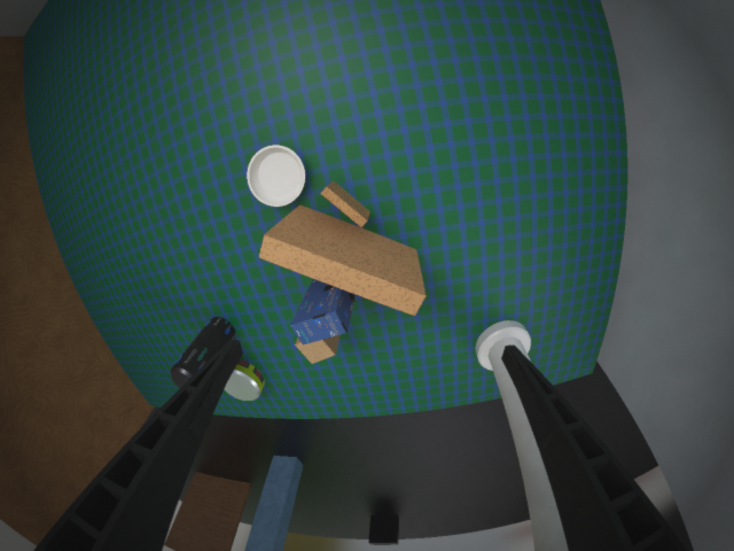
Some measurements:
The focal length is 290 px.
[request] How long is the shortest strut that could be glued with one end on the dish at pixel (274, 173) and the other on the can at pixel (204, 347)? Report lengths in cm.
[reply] 21.7
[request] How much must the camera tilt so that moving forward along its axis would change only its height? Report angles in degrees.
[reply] 27
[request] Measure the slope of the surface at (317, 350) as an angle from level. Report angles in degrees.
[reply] 0
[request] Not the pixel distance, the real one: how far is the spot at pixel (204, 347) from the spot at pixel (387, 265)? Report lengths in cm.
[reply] 29.4
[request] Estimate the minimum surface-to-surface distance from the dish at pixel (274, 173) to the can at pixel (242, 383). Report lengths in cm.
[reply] 29.4
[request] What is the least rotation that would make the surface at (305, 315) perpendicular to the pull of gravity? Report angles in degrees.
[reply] 89
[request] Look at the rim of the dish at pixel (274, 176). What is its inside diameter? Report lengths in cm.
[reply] 6.9
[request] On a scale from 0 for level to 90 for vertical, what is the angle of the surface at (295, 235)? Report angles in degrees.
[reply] 90
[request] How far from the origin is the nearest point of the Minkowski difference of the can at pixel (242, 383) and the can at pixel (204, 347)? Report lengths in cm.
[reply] 4.0
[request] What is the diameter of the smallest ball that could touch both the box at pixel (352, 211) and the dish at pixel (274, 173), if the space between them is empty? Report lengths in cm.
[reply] 2.6
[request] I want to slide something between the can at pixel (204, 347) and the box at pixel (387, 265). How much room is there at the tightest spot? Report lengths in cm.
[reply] 21.2
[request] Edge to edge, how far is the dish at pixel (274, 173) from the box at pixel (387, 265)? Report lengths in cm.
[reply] 0.9
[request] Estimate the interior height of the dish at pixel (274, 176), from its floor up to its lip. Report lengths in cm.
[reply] 1.3
